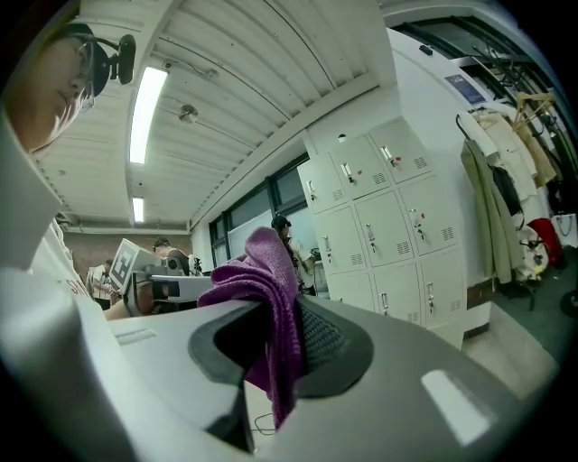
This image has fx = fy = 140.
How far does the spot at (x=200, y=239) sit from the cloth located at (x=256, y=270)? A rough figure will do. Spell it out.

Four hundred fifty-five centimetres

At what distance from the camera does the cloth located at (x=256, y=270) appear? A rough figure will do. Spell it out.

Ten centimetres

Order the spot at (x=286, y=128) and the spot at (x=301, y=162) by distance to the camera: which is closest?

The spot at (x=286, y=128)

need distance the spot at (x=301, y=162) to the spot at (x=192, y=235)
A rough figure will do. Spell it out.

Four hundred thirty-four centimetres

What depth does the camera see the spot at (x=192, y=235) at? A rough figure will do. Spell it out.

Four hundred twenty-four centimetres

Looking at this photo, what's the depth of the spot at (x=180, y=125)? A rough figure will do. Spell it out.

One hundred twenty-five centimetres

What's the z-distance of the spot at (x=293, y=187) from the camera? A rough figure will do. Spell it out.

Two hundred twenty-four centimetres

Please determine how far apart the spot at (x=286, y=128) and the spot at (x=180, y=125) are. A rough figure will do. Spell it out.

One hundred forty-eight centimetres

